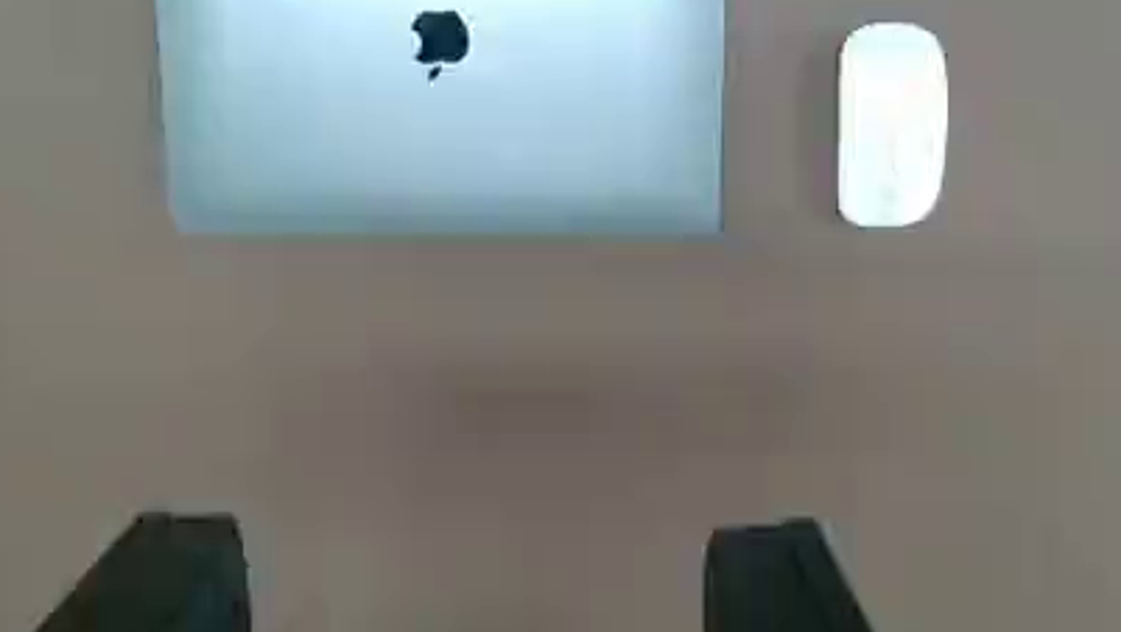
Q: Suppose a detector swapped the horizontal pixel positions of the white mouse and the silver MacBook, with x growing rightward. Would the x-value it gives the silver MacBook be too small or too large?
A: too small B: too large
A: B
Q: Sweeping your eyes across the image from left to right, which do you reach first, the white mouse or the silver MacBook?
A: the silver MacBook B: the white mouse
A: A
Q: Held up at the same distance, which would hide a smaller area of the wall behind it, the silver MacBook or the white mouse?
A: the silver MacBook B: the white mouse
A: B
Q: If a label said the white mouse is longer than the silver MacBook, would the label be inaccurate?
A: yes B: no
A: A
